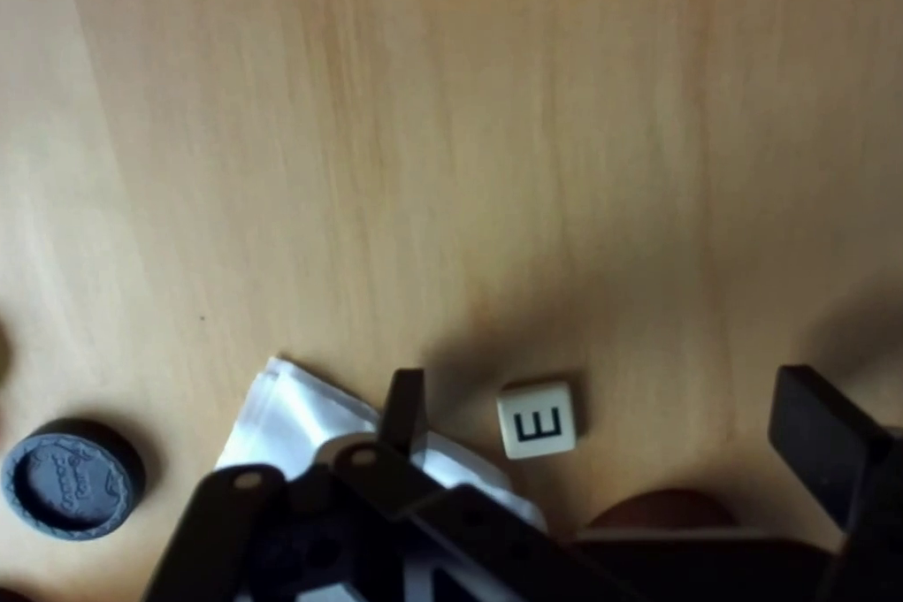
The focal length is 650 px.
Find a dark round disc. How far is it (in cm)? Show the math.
Location: (73, 475)
Edge pixels: (29, 524), (119, 434)
Apparent size = sqrt((119 - 29)**2 + (524 - 434)**2) = 127 px
Actual size ~ 3.3 cm
Depth = focal length * actual size / apparent size = 650 * 3.3 / 127 = 16.9 cm
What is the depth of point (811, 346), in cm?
16.4
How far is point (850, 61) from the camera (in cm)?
14.2
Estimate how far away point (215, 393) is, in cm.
16.3
